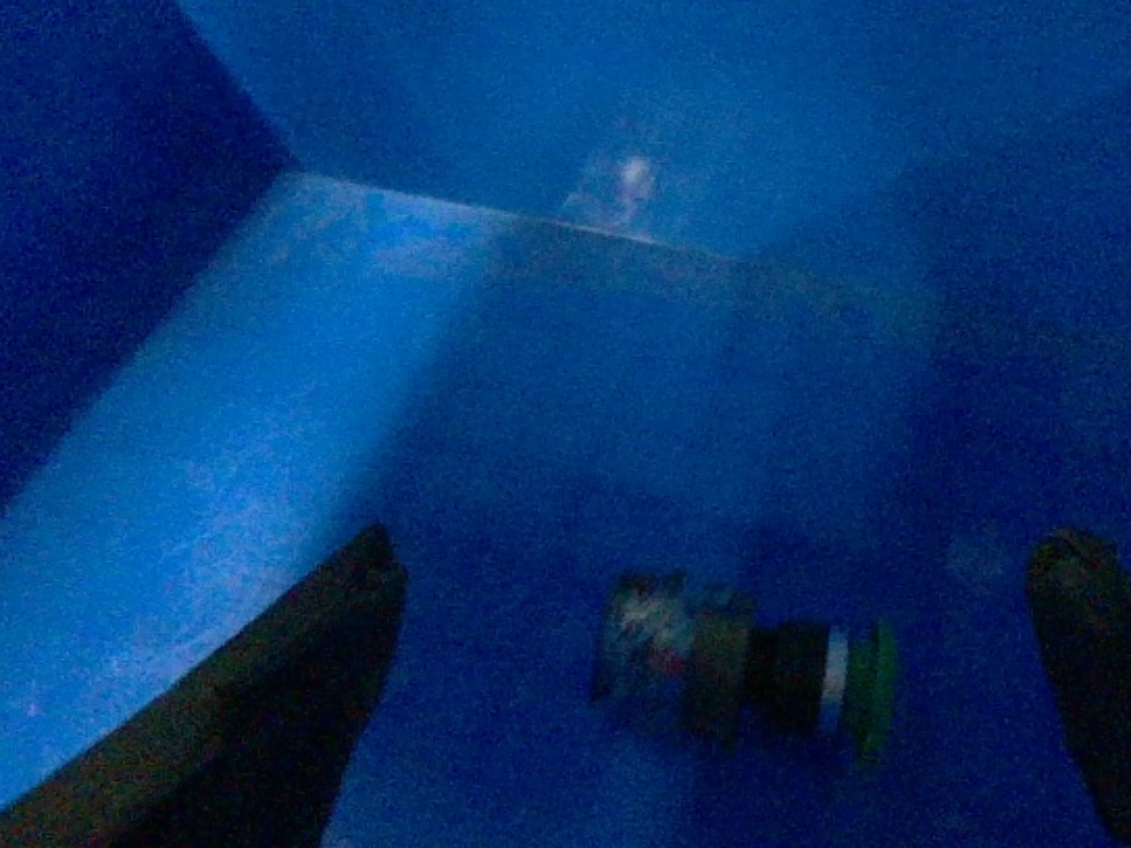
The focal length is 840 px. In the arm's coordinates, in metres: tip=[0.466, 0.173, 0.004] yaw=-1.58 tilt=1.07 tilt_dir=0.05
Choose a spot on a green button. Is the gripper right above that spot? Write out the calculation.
Green button: at (757, 665)
Going straight down, the gripper lands at: (728, 716)
Offset right in the picture: about 0.009 m
Offset up in the picture: about 0.014 m
Picture right, in the arm's axes = (cos(yaw), sin(yaw)) = (cos(-1.58), sin(-1.58)) = (-0.009, -1.000)
Picture up, in the arm's axes = (-sin(yaw), cos(yaw)) = (1.000, -0.009)
Move = offset right * picture right + offset up * picture up = 0.009 * (-0.009, -1.000) + 0.014 * (1.000, -0.009) = (0.014, -0.009) m
New position = tip + move = (0.466, 0.173) + (0.014, -0.009) = (0.480, 0.164) m
Length of the move = sqrt(0.014^2 + (-0.009)^2) = 0.017 m
Lined up (within 0.02 m)? 0.017 < 0.02, so yes
